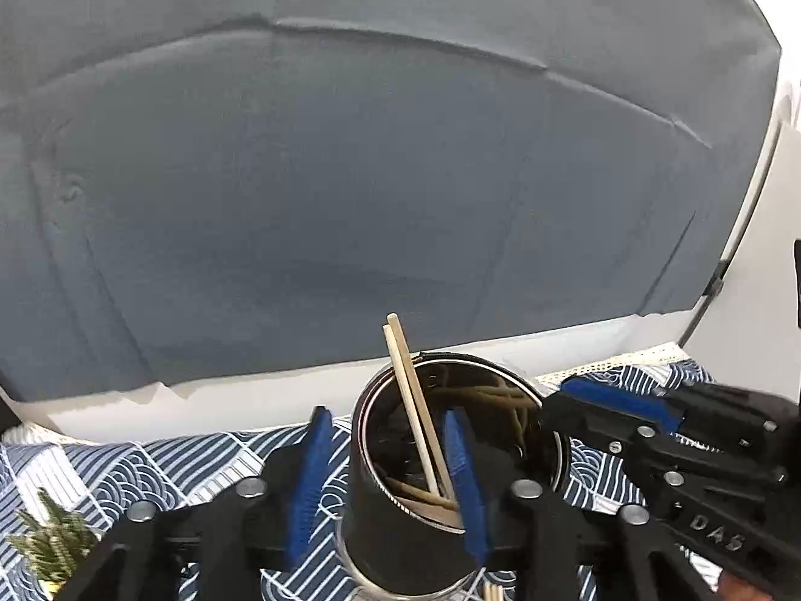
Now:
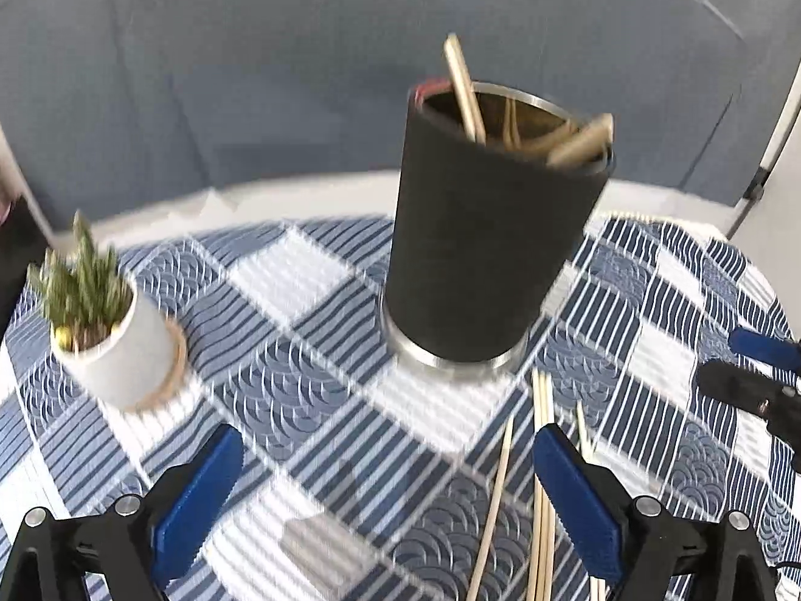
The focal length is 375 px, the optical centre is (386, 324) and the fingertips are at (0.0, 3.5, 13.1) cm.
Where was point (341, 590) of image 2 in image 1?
out of view
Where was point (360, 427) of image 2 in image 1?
out of view
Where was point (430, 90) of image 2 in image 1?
[379, 383]
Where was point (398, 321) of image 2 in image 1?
[356, 562]
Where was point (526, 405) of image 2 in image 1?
out of view
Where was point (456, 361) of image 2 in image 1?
[410, 594]
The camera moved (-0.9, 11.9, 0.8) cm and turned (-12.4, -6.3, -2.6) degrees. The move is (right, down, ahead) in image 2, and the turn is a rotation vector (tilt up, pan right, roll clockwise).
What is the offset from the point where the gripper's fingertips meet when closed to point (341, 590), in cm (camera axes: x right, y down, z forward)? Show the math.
In image 1: out of view, so can't triangulate
Estimated depth ≈ 16.8 cm
Right of the camera ≈ -2.5 cm
Down from the camera ≈ 14.7 cm
From the fingertips = (right, down, depth) − fingertips = (-2.5, 14.7, 16.8) − (0.0, 3.5, 13.1) = (-2.5, 11.2, 3.7) cm
Between the fingers? no
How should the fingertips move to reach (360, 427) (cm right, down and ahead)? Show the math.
In image 1: out of view, so can't triangulate
Estimated depth ≈ 22.8 cm
Right of the camera = (x − centre x) × depth / focal length = (360 − 386) × 22.8 / 375 = -1.6 cm
Down from the camera = (y − centre y) × depth / focal length = (427 − 324) × 22.8 / 375 = 6.3 cm
From the fingertips = (right, down, depth) − fingertips = (-1.6, 6.3, 22.8) − (0.0, 3.5, 13.1) = (-1.6, 2.8, 9.7) cm
Between the fingers? no
